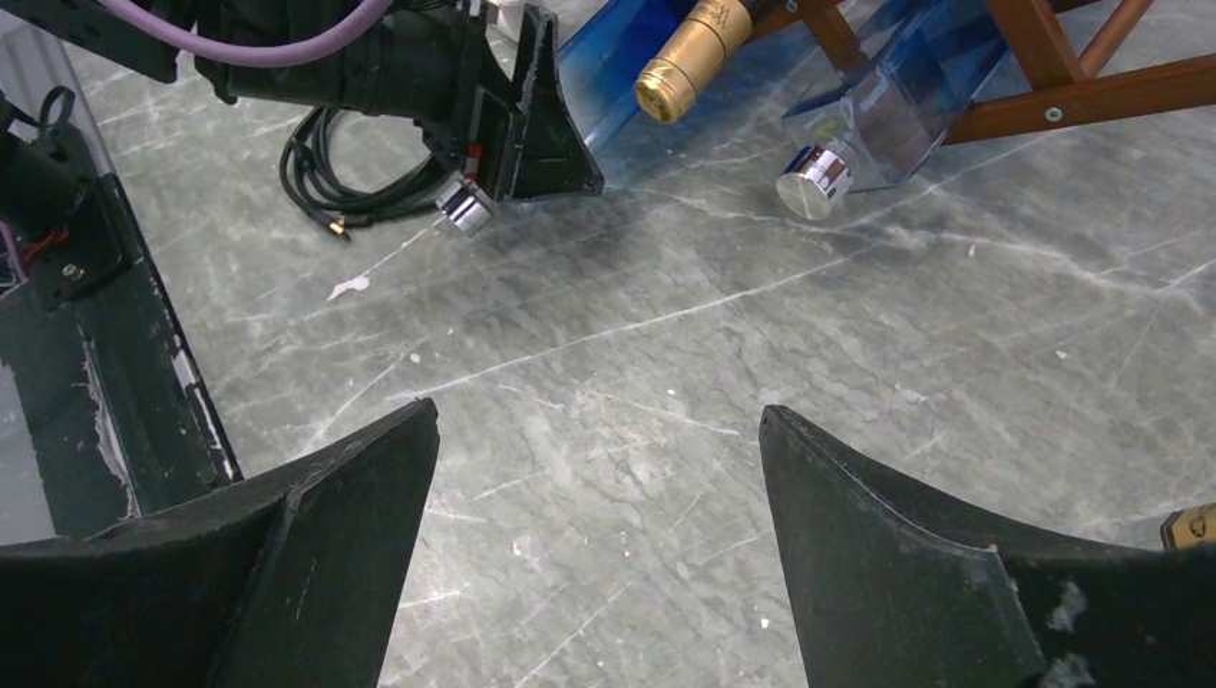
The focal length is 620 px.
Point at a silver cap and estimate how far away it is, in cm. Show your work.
Pixel: (816, 179)
Edge pixels: (793, 210), (837, 155)
Size in pixels = √((837 - 793)² + (210 - 155)²) = 70 px
Real size ≈ 3.6 cm
Depth = focal length · real size / size in pixels = 620 · 3.6 / 70 = 31.9 cm
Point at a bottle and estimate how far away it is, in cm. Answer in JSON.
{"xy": [681, 70], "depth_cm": 30.0}
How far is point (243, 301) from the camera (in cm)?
45.8
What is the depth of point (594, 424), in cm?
37.4
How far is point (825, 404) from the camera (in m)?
0.356
